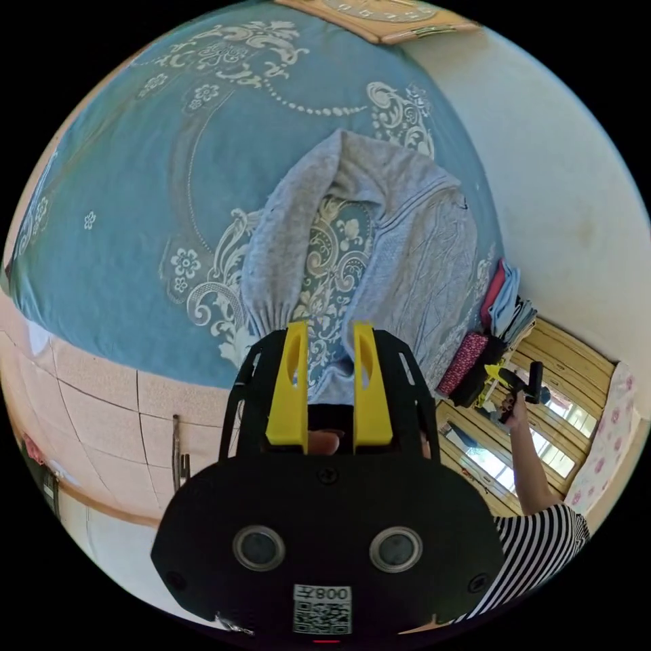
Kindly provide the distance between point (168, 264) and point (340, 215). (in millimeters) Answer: Approx. 241 mm
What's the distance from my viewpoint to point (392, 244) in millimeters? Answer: Approx. 288 mm
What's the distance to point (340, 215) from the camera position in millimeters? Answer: Approx. 254 mm
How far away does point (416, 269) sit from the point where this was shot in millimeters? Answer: Approx. 381 mm
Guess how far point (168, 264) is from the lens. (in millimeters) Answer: Approx. 167 mm
